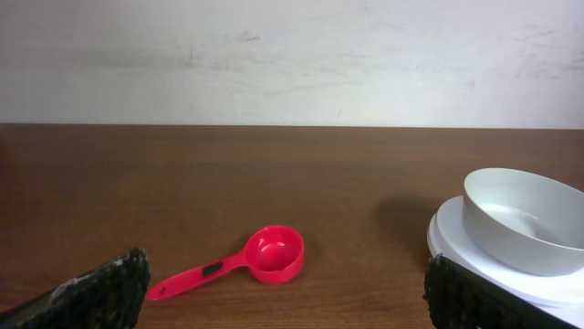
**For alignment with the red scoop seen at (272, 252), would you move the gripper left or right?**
left

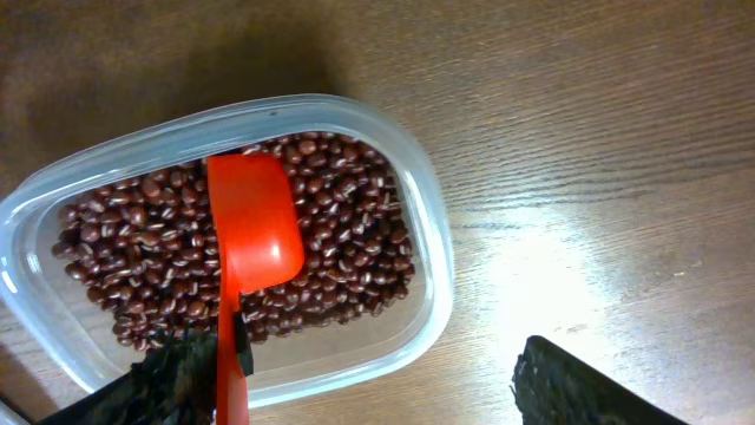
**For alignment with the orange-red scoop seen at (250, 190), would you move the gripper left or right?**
left

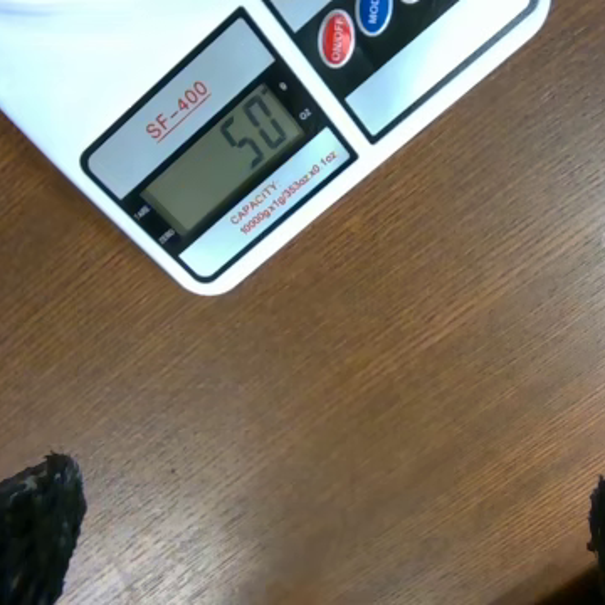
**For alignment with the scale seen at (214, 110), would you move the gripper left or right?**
left

